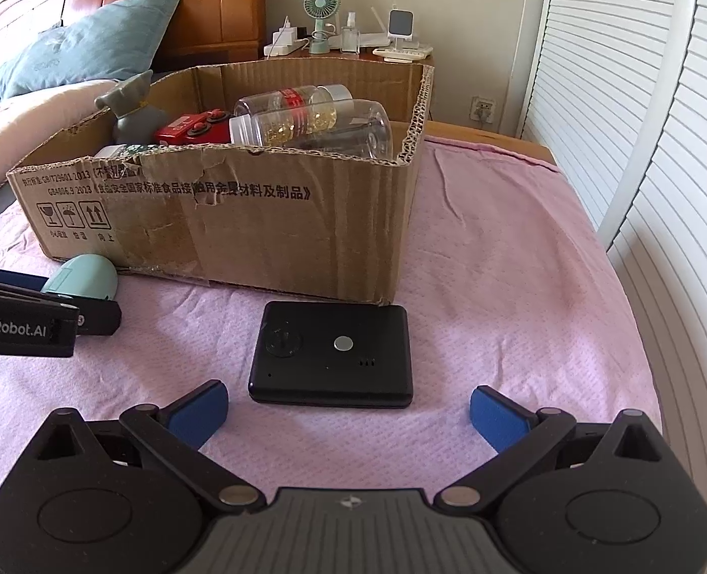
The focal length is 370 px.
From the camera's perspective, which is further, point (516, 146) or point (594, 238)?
point (516, 146)

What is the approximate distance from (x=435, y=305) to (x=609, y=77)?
0.692 m

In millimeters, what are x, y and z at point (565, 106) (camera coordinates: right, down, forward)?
(518, -447, 736)

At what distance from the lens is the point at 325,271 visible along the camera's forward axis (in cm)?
16.6

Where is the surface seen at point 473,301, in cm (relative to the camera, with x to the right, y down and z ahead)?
(6.3, 0.7, 19.0)

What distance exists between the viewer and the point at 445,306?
0.615 ft

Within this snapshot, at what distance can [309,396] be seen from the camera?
0.475 feet

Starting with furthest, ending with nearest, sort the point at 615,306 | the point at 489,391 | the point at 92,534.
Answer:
the point at 615,306, the point at 489,391, the point at 92,534

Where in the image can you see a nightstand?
[371,56]

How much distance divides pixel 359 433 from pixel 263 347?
0.179 feet

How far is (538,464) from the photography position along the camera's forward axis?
64mm

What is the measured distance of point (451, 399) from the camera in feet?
0.495

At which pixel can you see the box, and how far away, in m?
[262, 227], 0.154 m

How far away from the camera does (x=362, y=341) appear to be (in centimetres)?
16.1

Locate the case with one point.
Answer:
(83, 277)

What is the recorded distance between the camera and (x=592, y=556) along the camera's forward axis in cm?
3.5

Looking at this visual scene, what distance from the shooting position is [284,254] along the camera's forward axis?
16.3 centimetres

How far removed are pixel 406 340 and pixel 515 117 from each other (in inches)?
48.59

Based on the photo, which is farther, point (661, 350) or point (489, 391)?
point (661, 350)

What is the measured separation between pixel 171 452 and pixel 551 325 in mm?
182
